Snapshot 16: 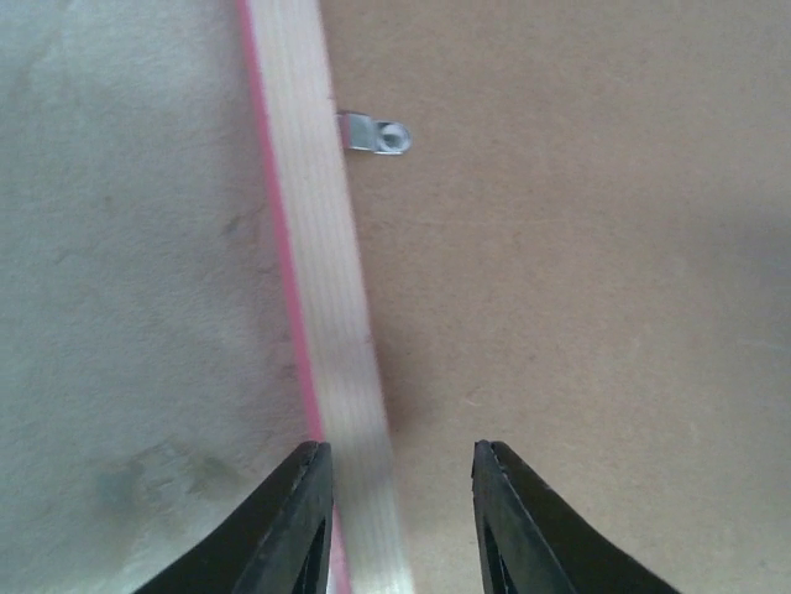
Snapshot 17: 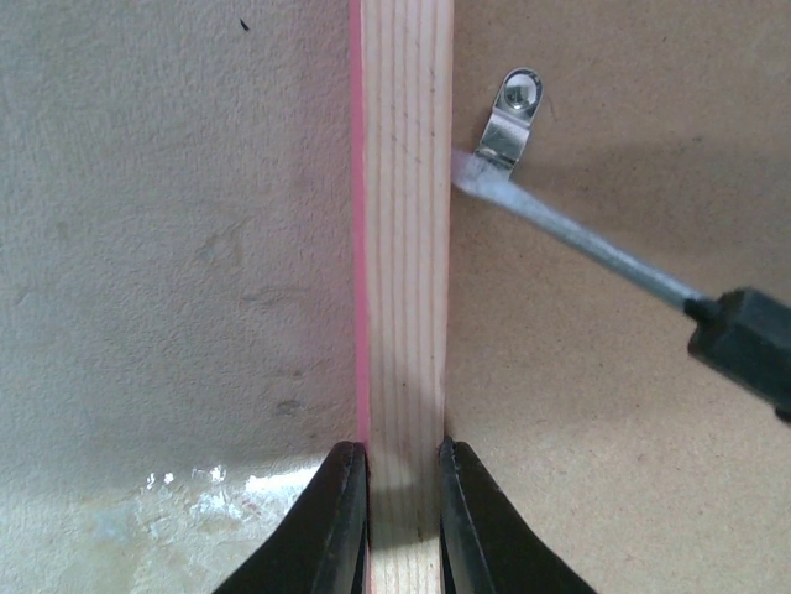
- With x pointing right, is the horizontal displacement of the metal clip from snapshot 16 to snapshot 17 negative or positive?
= positive
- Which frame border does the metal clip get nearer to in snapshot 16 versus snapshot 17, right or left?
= left
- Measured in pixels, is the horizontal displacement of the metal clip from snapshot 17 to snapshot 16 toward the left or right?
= left
